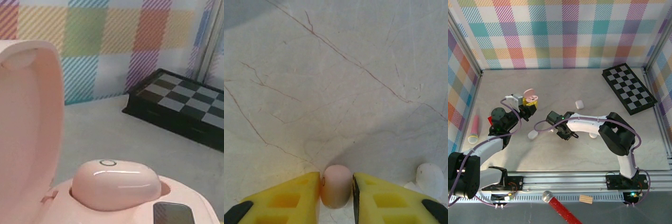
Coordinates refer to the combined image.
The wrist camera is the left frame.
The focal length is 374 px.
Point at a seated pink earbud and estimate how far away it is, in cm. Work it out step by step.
Location: (115, 187)
Edges: (71, 185), (160, 185)
Apparent span = 160 − 71 = 89 px
True span ≈ 2.1 cm
Depth = focal length × true span / apparent span = 374 × 2.1 / 89 = 8.8 cm
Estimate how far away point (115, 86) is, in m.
0.766
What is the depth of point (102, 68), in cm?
71.8
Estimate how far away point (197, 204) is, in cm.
8.3
